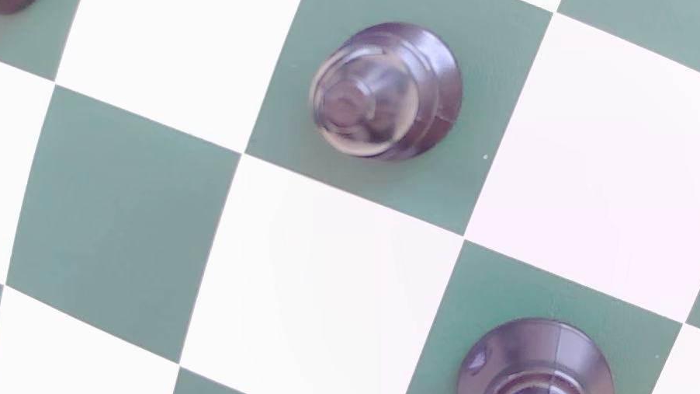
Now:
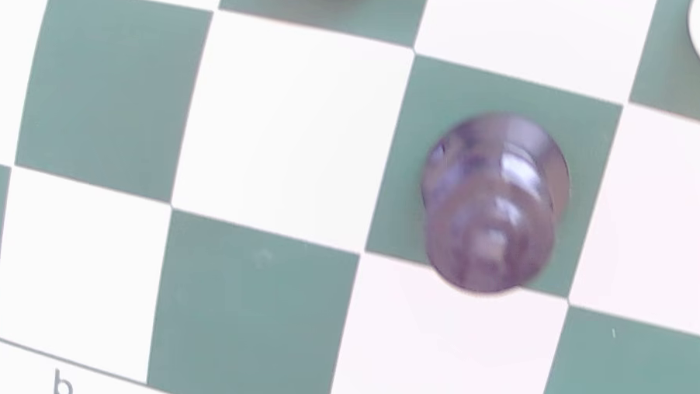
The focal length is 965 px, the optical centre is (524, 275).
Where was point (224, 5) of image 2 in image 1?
[253, 149]
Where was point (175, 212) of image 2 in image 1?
[183, 372]
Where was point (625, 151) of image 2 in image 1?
[677, 372]
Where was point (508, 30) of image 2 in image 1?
[570, 231]
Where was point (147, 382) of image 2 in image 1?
out of view
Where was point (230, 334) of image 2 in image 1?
out of view
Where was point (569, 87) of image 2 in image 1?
[627, 300]
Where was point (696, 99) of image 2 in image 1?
out of view
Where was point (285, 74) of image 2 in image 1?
[317, 245]
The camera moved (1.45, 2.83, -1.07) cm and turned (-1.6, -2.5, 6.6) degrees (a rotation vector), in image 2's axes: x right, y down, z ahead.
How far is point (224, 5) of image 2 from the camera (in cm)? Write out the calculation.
Same point in image 1: (253, 149)
Lens distortion: too large to triangulate
Depth by eye ~ 15.0 cm
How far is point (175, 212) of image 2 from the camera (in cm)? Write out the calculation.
Same point in image 1: (183, 372)
Lens distortion: too large to triangulate
Depth by eye ~ 15.9 cm
